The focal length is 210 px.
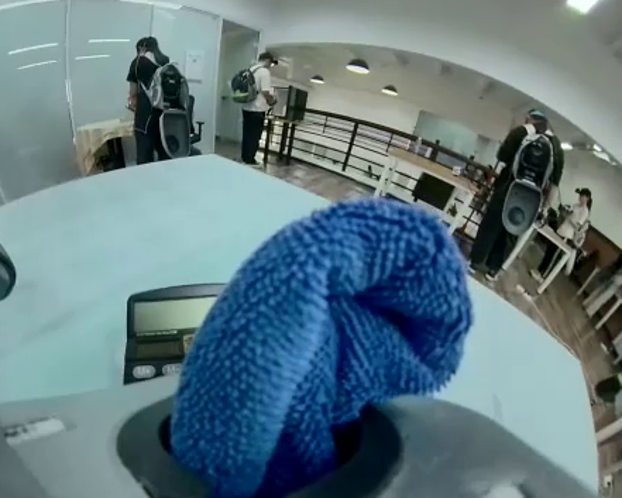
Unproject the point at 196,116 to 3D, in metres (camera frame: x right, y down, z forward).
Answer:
(-1.680, -2.097, 2.675)

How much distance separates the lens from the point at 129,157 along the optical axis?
193.0 cm

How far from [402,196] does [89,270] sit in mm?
3507

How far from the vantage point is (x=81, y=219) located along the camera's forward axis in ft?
0.74

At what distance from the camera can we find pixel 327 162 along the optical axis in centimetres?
365.8

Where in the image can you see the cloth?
(327, 320)

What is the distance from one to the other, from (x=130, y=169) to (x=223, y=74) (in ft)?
13.84

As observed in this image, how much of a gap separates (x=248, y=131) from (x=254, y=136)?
0.09 m

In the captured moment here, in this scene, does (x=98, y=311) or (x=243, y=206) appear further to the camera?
(x=243, y=206)

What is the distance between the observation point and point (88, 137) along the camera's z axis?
3.618 ft

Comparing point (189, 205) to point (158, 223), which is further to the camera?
point (189, 205)

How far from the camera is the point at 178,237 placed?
0.26 m

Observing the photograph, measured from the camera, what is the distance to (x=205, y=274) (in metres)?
0.22

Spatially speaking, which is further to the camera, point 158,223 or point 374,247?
point 158,223

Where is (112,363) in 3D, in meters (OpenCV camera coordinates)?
(-0.156, 0.095, 0.112)

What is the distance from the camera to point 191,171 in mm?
471

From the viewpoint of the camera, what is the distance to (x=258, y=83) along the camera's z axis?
7.029 ft

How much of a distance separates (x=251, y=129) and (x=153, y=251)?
9.277 feet
